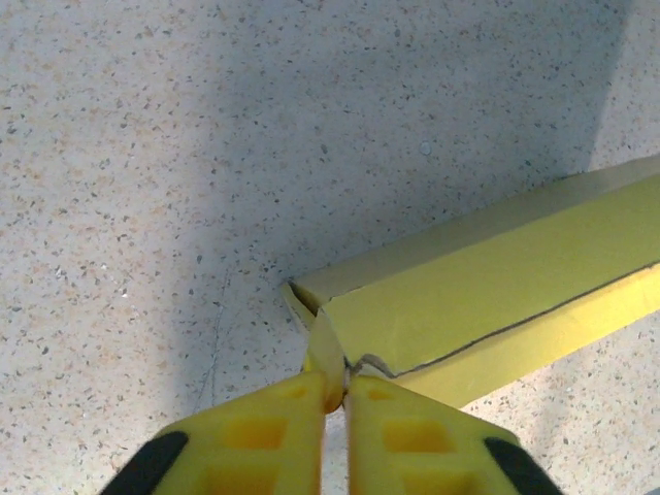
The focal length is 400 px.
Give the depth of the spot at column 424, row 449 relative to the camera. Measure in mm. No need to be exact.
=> Approx. 71 millimeters.
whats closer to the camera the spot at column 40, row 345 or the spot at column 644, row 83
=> The spot at column 40, row 345.
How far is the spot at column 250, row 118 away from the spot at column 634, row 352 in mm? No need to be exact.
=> Approx. 308 millimeters.
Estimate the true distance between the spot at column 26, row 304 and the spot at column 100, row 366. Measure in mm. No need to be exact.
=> Approx. 49 millimeters.
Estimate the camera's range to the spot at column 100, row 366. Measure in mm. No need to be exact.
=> Approx. 215 millimeters.
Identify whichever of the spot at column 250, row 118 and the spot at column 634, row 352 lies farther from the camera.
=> The spot at column 634, row 352.
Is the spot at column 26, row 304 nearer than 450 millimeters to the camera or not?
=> Yes.
